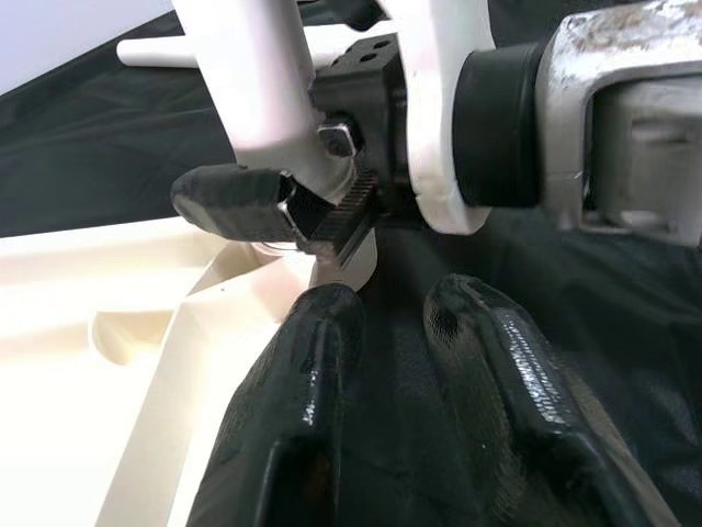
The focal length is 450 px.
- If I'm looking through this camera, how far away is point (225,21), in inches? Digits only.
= 5.0
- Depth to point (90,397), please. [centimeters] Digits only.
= 19.7
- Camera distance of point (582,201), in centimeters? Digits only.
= 10.3
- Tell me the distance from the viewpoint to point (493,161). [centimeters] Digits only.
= 10.6
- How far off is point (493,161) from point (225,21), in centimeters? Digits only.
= 8.5
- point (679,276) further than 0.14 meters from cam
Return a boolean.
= True
